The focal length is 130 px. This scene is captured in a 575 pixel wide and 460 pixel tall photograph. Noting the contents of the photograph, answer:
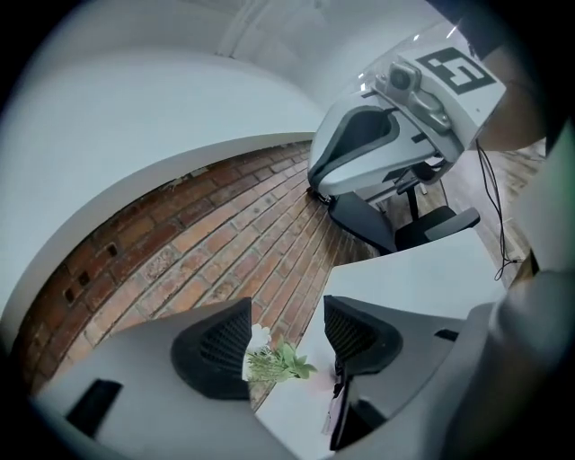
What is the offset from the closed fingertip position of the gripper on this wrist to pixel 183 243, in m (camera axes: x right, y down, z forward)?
(-0.291, -0.015, 0.210)

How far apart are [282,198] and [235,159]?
10.68 inches

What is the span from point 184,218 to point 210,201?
102mm

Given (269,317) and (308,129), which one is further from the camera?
(308,129)

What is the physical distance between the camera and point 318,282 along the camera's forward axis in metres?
0.573

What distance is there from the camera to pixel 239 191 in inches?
19.29

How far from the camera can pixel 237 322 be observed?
0.069 m

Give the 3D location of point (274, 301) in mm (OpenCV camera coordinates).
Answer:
(-42, 240, 422)

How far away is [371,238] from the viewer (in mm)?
580

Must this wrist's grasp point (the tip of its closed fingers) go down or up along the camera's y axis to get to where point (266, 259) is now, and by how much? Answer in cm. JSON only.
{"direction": "down", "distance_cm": 4.9}

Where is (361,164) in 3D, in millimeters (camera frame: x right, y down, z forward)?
(54, -47, 85)

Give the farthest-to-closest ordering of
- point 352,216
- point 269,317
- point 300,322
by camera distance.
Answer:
point 352,216 > point 300,322 > point 269,317

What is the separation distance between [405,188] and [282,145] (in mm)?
886

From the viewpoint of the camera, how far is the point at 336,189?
0.100 meters

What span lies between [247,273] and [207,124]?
49.7 cm

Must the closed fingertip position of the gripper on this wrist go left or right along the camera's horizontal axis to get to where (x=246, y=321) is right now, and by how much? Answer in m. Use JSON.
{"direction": "left", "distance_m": 0.036}

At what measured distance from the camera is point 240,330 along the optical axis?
71 mm

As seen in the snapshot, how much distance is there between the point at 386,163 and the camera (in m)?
0.079

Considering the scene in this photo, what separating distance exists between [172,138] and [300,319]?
2.296ft

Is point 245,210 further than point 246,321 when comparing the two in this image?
Yes

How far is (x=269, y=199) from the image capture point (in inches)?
22.62

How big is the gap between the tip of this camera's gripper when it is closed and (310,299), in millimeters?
473

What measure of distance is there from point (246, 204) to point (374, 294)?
0.548 metres

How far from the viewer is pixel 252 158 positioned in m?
0.592

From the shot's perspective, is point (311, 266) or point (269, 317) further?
point (311, 266)

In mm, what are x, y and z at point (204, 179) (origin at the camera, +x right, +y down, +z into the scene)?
(-288, -177, 416)

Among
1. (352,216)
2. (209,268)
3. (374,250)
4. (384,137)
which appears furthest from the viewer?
(374,250)
